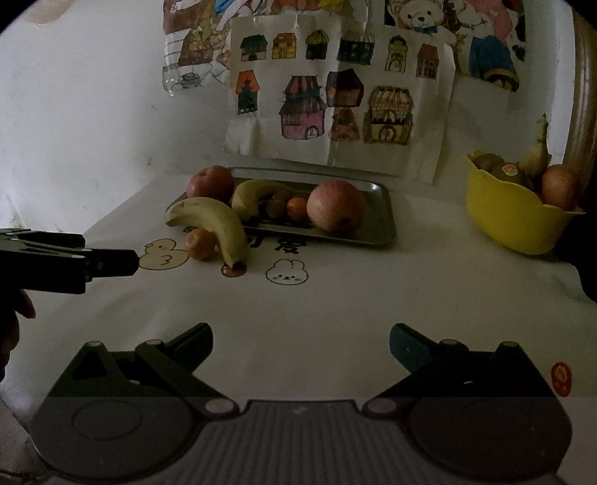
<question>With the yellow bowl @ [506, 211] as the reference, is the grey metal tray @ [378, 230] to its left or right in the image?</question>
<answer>left</answer>
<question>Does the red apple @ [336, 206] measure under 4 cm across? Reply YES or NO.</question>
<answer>NO.</answer>
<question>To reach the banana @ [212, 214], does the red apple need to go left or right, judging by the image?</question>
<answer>left</answer>
